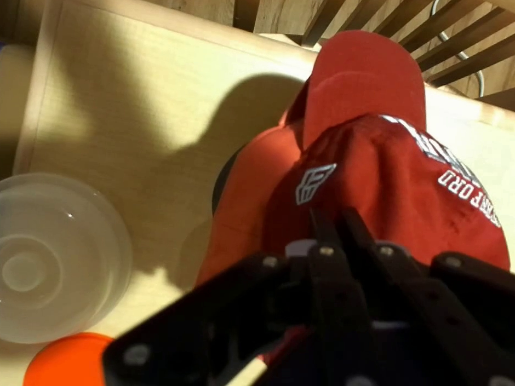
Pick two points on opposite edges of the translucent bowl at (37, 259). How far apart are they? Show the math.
Real size ≈ 18.7 cm
Opposite edges: (12, 176), (61, 336)
Size in pixels = √((61 − 12)² + (336 − 176)²) = 167 px
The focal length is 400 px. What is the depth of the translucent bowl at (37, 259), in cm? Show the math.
Depth = focal length × real size / size in pixels = 400 × 18.7 / 167 = 44.8 cm
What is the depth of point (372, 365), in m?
0.073
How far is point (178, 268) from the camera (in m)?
0.498
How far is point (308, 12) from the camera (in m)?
1.242
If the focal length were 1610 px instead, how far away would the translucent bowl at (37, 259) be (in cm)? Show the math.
Depth = focal length × real size / size in pixels = 1610 × 18.7 / 167 = 180.3 cm
